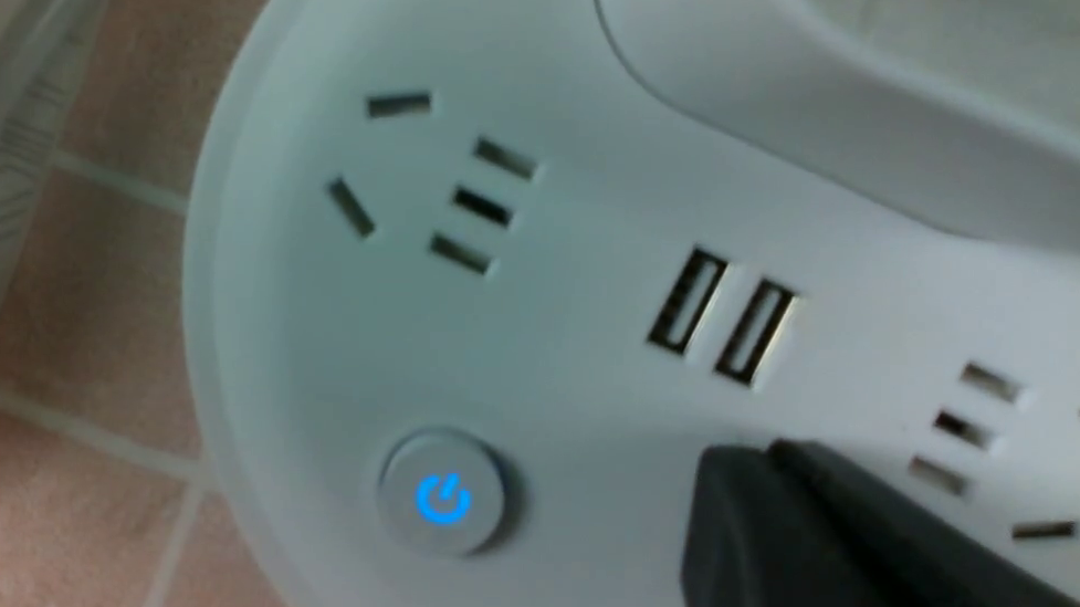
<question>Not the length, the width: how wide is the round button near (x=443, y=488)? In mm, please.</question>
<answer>I'd say 15 mm.</answer>
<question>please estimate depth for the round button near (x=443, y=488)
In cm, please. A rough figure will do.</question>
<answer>Its depth is about 12 cm.</answer>
